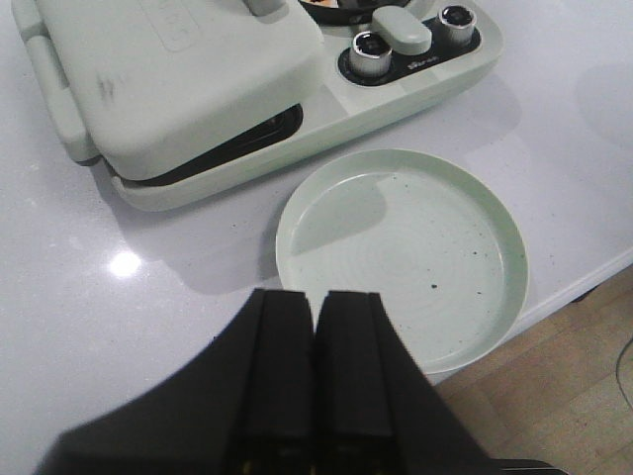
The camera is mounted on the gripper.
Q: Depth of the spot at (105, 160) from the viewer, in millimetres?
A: around 336 millimetres
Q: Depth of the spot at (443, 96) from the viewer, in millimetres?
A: around 418 millimetres
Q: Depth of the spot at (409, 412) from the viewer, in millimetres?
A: around 75 millimetres
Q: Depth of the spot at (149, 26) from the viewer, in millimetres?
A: around 335 millimetres
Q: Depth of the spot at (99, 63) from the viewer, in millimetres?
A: around 324 millimetres
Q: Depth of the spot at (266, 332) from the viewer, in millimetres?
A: around 97 millimetres
